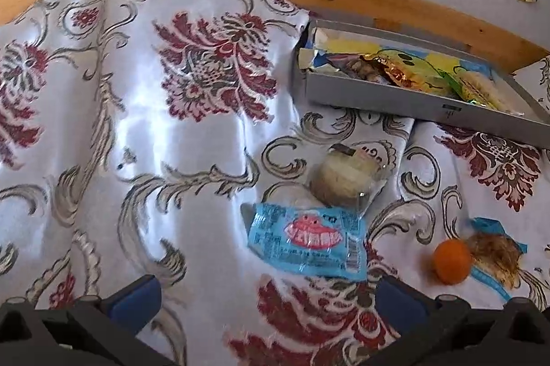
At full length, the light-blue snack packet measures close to 8.9 cm.
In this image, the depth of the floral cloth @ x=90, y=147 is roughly 22.1 cm.
